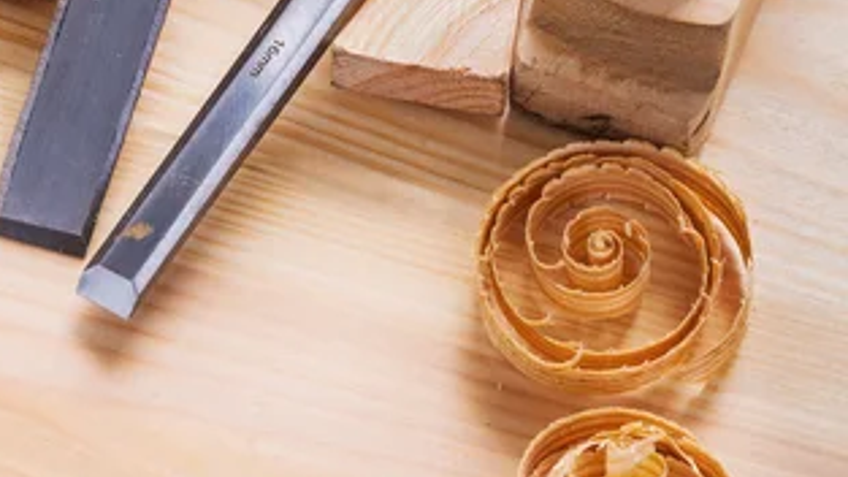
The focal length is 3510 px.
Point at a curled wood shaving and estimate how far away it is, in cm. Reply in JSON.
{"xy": [616, 269], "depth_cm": 87.3}
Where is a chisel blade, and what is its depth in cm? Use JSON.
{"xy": [264, 79], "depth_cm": 86.8}
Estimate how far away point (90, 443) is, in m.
0.859
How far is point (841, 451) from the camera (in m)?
0.860
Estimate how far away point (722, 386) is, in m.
0.871
